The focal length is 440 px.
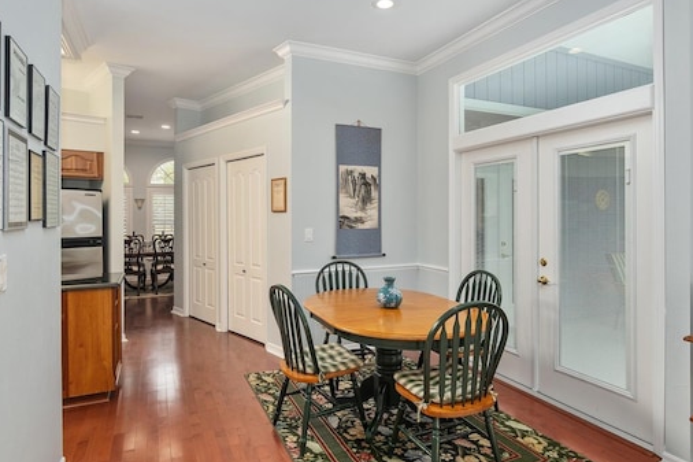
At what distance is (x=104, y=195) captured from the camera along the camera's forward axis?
15.5ft

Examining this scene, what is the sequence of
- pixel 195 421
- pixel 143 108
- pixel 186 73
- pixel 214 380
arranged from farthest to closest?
pixel 143 108, pixel 186 73, pixel 214 380, pixel 195 421

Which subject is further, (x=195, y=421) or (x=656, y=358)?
(x=195, y=421)

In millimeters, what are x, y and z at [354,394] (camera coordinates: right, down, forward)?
(58, 1186, 3276)

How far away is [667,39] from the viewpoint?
7.63 feet

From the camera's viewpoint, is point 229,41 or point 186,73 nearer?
point 229,41

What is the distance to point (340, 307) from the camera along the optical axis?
3049 mm

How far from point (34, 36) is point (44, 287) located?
108 cm

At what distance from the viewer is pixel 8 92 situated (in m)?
1.48

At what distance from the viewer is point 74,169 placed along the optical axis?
4397mm

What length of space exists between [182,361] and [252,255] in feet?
4.19

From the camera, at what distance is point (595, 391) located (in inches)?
115

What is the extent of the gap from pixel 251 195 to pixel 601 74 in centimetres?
352

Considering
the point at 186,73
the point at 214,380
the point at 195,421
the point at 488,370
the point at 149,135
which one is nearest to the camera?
the point at 488,370

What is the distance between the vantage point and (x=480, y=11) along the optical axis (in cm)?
339

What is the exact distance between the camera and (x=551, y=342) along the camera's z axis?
3220 mm

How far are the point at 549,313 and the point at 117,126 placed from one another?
445 centimetres

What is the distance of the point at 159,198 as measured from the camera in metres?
9.85

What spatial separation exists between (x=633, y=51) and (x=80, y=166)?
476 cm

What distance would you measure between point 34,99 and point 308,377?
194 cm

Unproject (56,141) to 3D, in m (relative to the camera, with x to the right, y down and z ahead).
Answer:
(-1.43, -0.44, 2.22)

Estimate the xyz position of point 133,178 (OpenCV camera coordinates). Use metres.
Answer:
(-4.55, -1.13, 9.57)

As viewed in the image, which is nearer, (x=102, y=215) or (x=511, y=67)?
(x=511, y=67)
